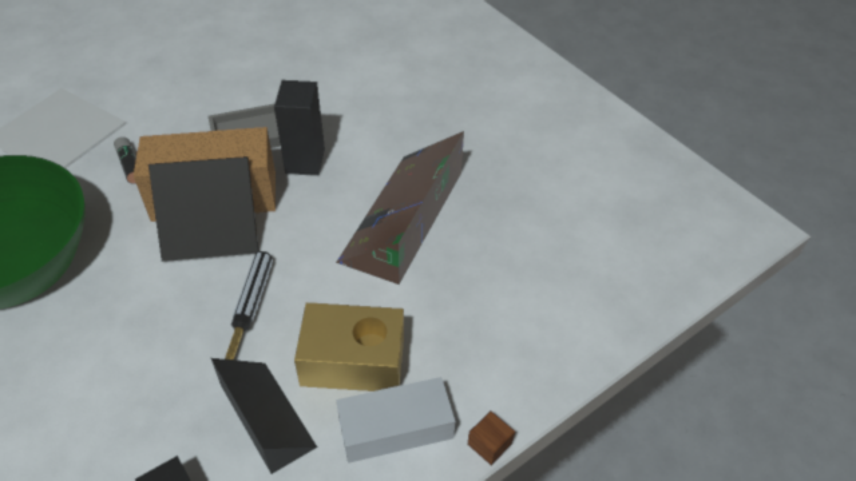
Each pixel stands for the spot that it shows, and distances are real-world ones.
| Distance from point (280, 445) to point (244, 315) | 117mm |
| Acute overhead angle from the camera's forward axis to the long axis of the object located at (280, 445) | 35 deg |
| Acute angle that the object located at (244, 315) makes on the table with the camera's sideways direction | 83 deg |
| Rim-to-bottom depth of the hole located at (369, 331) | 22mm |
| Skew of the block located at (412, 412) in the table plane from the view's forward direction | 74 deg |
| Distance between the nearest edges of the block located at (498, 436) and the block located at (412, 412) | 10mm |
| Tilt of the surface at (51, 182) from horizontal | 67 deg |
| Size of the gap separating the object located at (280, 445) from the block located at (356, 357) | 12mm |
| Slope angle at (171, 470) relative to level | 0 deg |
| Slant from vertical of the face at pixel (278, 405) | 42 deg |
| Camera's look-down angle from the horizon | 50 deg |
